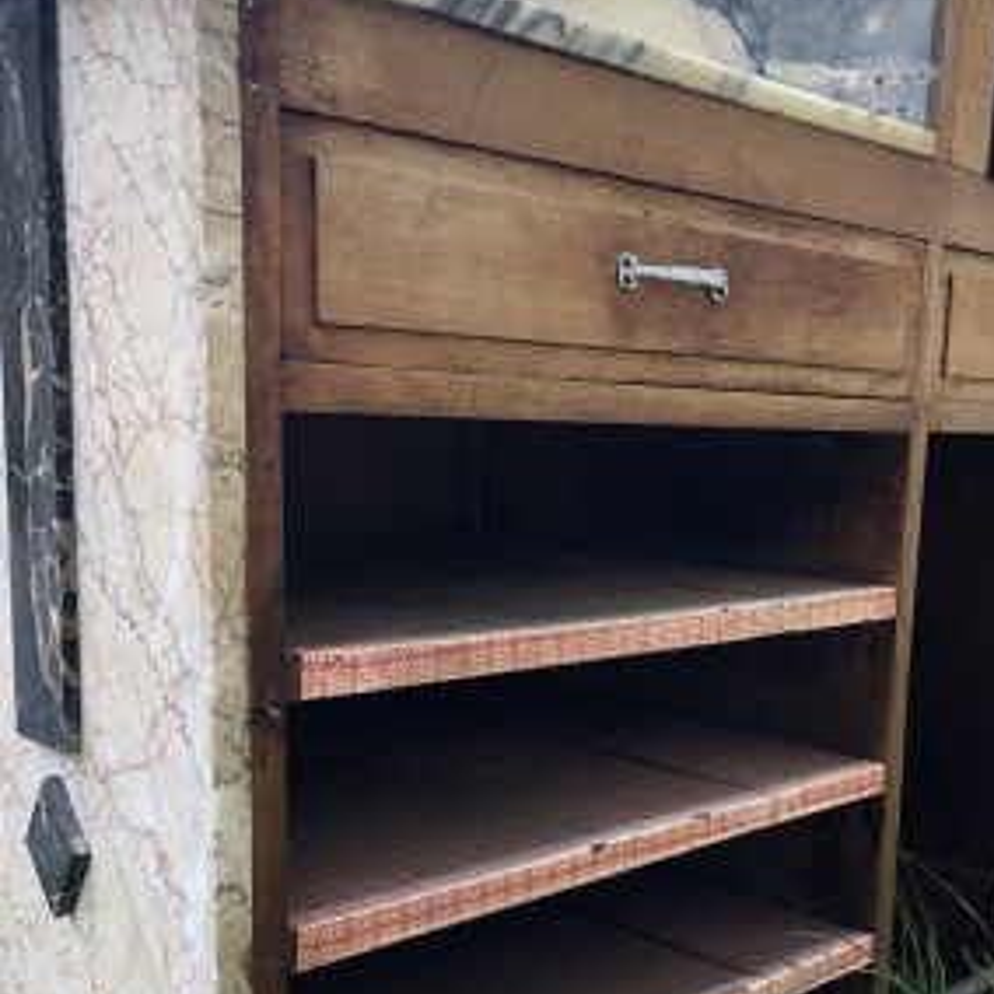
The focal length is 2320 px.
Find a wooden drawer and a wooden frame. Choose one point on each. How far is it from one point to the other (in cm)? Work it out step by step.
Wooden drawer: at (565, 271), depth: about 151.7 cm
Wooden frame: at (726, 621), depth: about 171.0 cm
Gap in the image plane: about 25.0 cm
Depth gap = 171.0 - 151.7 = 19.3 cm
Total distance = sqrt(gap in the image plane^2 + depth gap^2) = sqrt(25.0^2 + 19.3^2) = 31.6 cm
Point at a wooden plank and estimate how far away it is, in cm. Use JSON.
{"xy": [271, 645], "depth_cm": 140.3}
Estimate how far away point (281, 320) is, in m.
1.377
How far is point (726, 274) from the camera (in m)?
1.625
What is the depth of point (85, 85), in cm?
139.8
